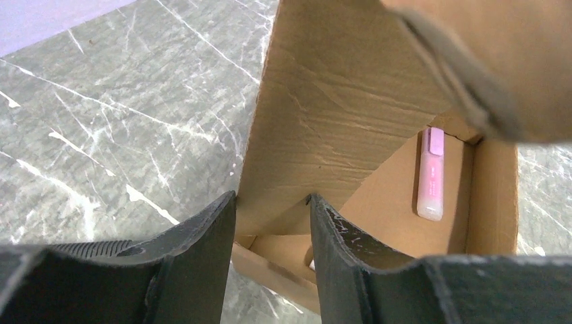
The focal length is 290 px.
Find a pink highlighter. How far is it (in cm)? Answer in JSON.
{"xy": [430, 194], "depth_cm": 28.2}
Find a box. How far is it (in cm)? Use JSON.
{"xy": [350, 96], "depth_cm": 9.5}
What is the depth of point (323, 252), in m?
0.103
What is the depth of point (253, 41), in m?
0.436
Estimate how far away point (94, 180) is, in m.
0.274
